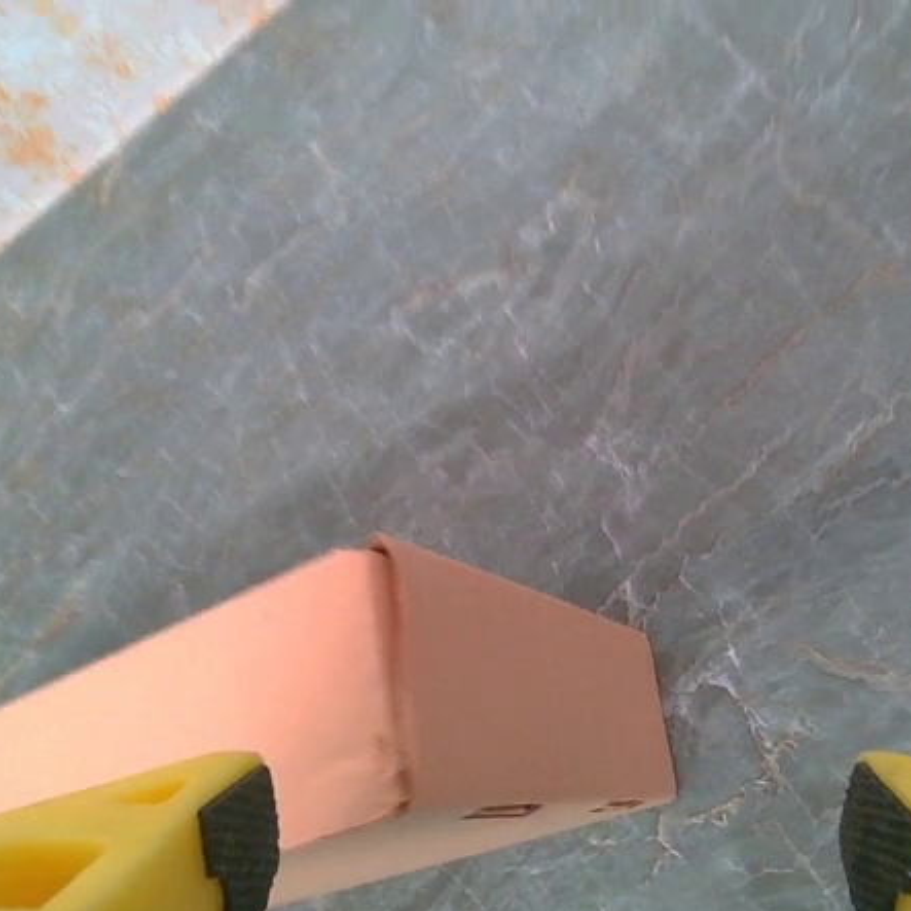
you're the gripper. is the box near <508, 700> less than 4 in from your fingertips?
yes
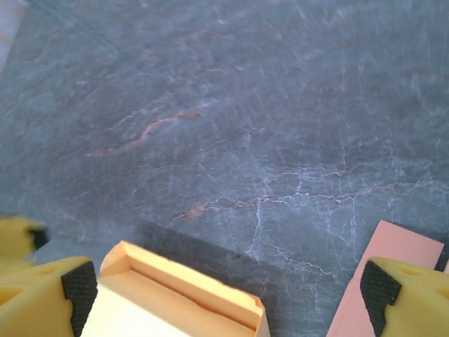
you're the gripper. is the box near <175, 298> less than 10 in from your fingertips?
yes
